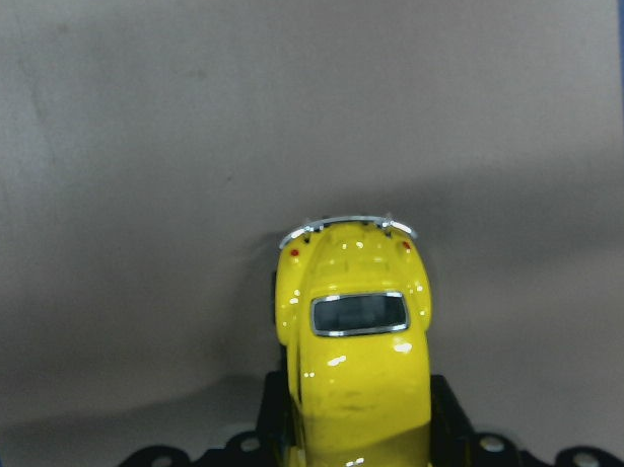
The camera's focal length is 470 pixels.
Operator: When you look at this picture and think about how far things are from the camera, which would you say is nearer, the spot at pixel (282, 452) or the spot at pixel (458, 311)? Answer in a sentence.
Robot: The spot at pixel (282, 452) is in front.
